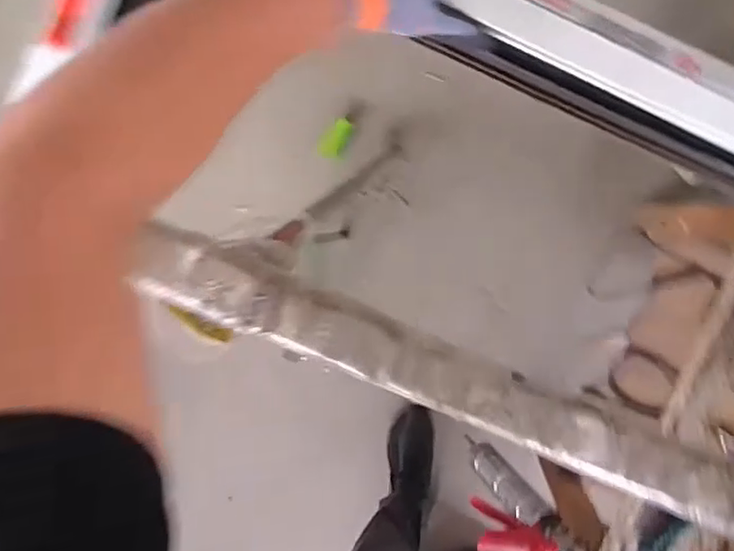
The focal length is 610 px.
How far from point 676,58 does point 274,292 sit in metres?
0.382

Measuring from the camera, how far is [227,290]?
0.562 m

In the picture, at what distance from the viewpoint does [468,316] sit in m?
1.240

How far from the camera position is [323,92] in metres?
1.242

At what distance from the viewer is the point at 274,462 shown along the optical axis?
1173 millimetres

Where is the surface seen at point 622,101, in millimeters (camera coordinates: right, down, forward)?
(208, -142, 470)

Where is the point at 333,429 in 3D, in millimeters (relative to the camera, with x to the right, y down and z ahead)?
(-63, 319, 1272)

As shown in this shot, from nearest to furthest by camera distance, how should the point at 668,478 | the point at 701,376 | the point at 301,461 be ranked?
the point at 668,478, the point at 701,376, the point at 301,461

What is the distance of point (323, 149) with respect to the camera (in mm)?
1292

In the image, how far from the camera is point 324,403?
1265 mm

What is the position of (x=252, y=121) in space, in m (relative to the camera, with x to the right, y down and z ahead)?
(-0.214, -0.298, 1.228)

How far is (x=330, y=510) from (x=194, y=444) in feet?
1.026

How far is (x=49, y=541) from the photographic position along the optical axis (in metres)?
0.262

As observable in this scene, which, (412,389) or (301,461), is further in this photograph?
(301,461)

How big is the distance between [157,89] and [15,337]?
0.136 meters

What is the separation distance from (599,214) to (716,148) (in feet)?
2.817

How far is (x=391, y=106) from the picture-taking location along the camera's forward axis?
1.237 m

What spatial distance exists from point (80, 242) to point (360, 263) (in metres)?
1.041

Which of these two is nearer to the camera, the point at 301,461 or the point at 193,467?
the point at 193,467

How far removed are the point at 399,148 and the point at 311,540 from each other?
2.632 ft

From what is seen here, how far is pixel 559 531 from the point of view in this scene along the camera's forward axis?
849mm

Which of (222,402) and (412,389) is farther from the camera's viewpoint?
(222,402)

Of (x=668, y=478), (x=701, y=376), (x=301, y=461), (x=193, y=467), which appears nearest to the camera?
(x=668, y=478)
